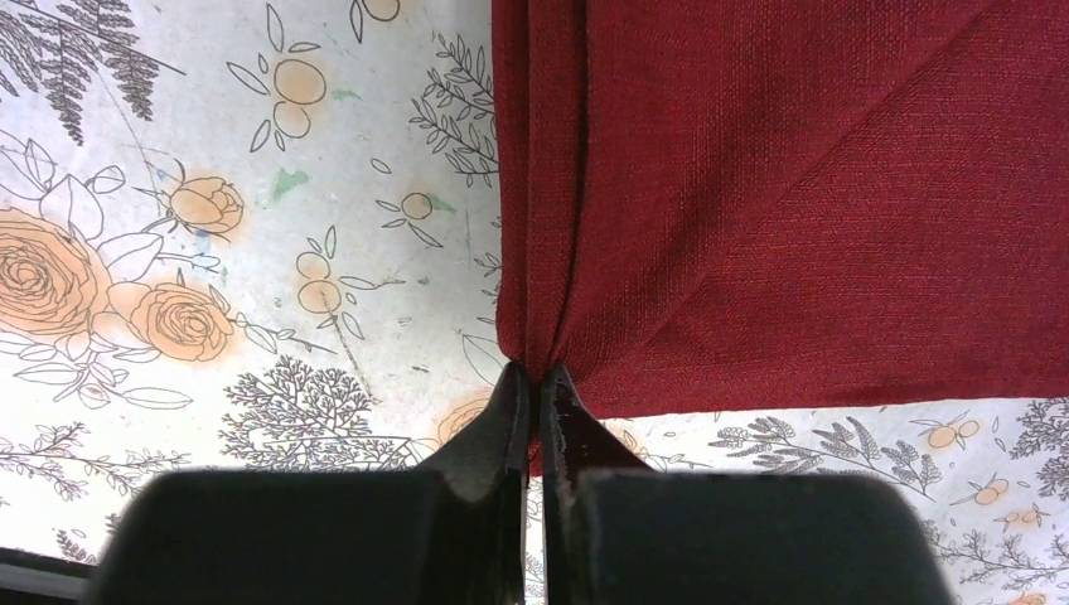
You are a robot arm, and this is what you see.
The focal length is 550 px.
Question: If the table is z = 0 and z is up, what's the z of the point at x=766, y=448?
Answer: 0 mm

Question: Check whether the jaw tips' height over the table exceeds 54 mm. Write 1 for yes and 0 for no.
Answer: 0

